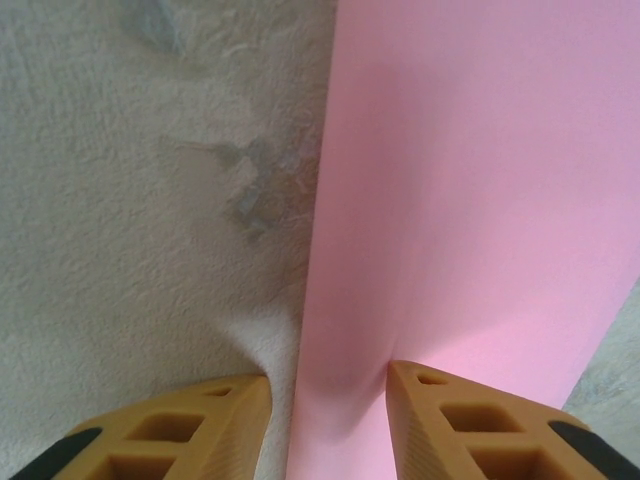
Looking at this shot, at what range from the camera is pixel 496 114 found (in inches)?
2.74

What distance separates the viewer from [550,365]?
0.114 metres

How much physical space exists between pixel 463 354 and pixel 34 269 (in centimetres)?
9.7

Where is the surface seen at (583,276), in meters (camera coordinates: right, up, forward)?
(0.068, -0.010, 0.098)

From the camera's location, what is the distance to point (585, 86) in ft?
0.233

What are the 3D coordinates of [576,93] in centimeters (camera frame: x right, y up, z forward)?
(4.8, 2.7, 7.1)

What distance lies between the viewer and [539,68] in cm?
6.7

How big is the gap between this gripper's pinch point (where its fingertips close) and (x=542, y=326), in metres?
0.062

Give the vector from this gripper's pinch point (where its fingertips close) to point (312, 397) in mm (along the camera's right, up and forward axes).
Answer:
(-2, -5, 2)

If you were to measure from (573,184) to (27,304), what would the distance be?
4.26 inches

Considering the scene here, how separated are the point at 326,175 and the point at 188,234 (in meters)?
0.025

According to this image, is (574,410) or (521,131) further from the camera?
(574,410)

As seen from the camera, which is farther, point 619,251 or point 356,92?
point 619,251

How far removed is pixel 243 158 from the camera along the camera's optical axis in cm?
6.2

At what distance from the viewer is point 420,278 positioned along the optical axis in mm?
84

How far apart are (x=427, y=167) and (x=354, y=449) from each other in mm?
84

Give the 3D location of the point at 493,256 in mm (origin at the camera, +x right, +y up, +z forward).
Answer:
(40, -4, 87)

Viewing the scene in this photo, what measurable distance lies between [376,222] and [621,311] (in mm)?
86

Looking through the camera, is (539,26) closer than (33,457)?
Yes

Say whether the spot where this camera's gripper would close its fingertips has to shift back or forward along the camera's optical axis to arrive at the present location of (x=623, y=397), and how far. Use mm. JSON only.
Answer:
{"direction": "forward", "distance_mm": 42}

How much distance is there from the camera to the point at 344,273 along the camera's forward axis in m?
0.078

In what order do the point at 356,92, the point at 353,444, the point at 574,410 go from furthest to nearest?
the point at 574,410 → the point at 353,444 → the point at 356,92

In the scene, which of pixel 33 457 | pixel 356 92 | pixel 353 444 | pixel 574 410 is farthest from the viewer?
pixel 574 410

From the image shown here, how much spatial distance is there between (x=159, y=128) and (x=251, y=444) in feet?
0.224

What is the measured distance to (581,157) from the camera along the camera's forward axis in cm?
7.9

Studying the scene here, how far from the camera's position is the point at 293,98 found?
0.059 m

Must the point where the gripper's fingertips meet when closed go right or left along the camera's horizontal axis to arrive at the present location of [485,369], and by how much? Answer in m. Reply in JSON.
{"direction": "right", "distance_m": 0.046}
